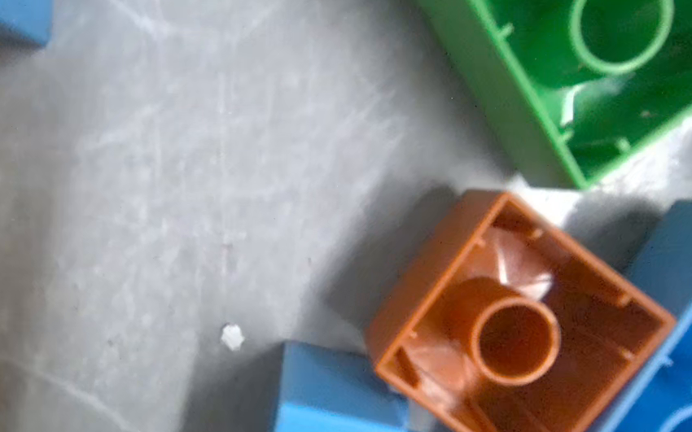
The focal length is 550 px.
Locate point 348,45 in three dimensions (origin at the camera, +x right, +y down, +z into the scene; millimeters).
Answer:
(-1, -28, 104)

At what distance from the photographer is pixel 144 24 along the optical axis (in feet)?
0.33

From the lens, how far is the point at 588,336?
9.6 cm

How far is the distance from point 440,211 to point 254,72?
42 mm

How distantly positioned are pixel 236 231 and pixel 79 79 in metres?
0.04

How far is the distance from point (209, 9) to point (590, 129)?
0.224 ft

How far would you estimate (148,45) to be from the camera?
4.00 inches

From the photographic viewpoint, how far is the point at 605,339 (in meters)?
0.09

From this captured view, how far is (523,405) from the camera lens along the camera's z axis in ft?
0.32

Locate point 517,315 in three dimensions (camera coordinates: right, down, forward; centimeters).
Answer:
(2.8, 1.6, 9.6)

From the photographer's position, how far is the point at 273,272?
10.6 centimetres

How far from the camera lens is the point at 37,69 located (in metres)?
0.10

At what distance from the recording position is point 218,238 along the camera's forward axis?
105mm

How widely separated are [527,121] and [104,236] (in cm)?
7.7

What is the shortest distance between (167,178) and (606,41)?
0.249 feet

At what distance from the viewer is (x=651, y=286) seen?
9.6 cm

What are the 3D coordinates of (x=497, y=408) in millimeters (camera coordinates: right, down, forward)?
(28, 34, 104)

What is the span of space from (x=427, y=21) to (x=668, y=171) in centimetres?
5.0
